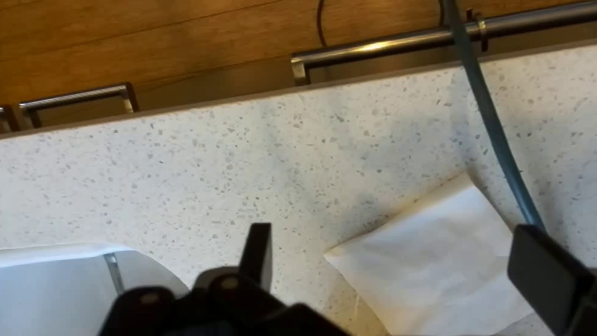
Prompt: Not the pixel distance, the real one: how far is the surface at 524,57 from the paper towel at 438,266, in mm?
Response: 148 millimeters.

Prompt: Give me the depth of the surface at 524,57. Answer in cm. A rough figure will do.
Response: 27 centimeters.

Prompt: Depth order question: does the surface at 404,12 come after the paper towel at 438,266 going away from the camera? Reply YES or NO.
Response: YES.

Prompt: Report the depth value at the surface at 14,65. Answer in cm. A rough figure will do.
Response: 163 centimeters.

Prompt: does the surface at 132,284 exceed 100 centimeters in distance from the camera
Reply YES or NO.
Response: NO.

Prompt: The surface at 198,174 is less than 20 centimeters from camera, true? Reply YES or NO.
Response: NO.

